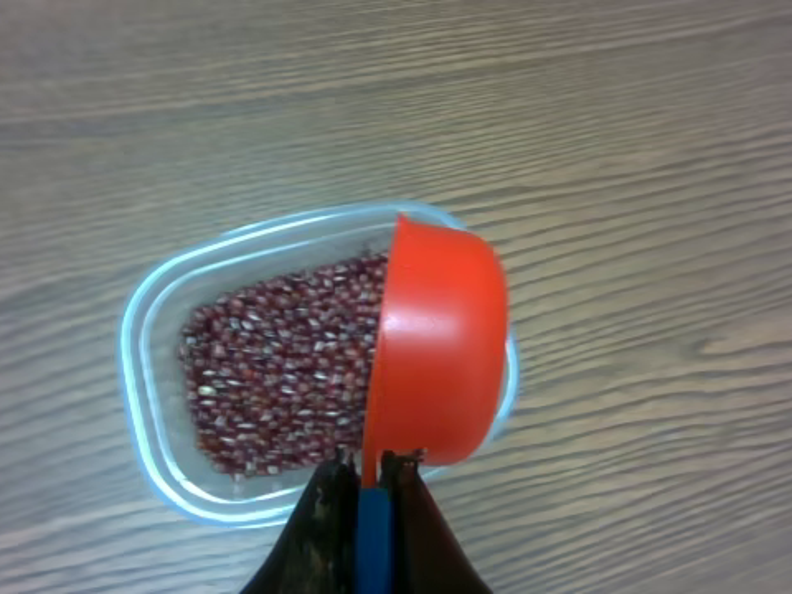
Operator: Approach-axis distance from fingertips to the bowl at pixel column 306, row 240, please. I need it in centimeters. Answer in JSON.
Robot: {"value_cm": 15.4}
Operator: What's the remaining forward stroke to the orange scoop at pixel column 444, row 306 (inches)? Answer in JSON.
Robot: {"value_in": 1.2}
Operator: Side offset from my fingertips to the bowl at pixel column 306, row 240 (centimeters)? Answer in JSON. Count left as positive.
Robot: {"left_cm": 3.5}
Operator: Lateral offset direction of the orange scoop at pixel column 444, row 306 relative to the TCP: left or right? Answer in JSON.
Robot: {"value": "right"}
